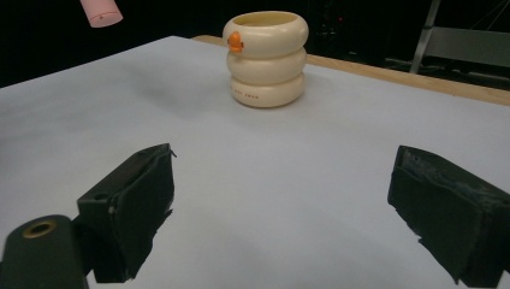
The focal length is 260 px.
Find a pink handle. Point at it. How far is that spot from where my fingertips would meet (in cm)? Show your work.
Where the fingertips would meet: at (275, 159), depth ≈ 11.2 cm
Pink handle: at (107, 19), depth ≈ 25.4 cm
Ahead = object depth - fingertip depth = 25.4 - 11.2 = 14.2 cm
Right of the fingertips ≈ -15.3 cm
Down from the fingertips ≈ -12.8 cm
Total distance = sqrt(ahead^2 + right^2 + down^2) = sqrt(14.2^2 + (-15.3)^2 + (-12.8)^2) = 24.5 cm
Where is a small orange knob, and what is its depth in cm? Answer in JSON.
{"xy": [236, 45], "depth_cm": 29.0}
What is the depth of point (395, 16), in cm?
141.9
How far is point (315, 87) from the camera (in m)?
0.379
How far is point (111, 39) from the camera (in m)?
0.677
